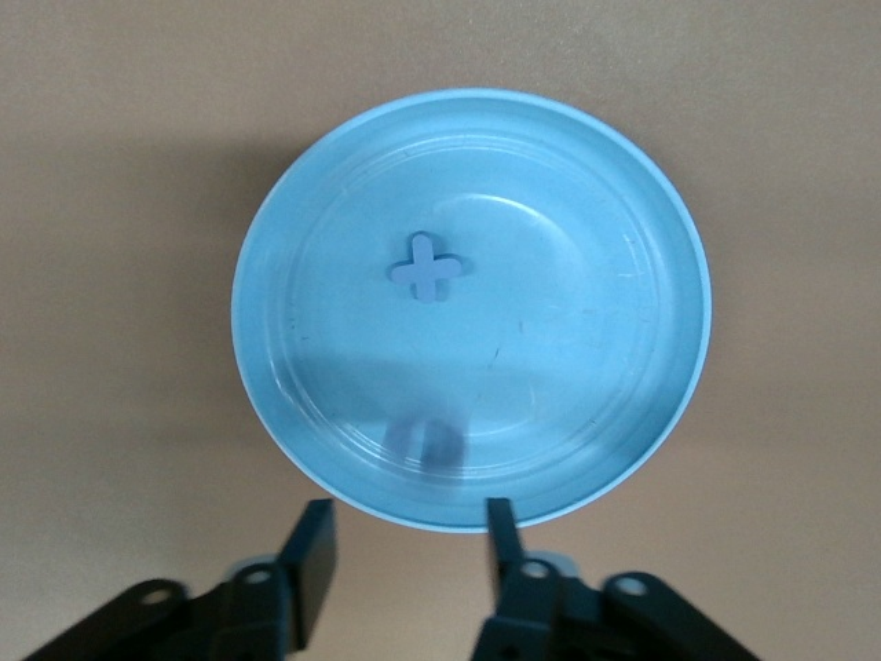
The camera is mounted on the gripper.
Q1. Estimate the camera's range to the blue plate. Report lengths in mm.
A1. 232 millimetres.

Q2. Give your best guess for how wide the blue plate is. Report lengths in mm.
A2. 192 millimetres.

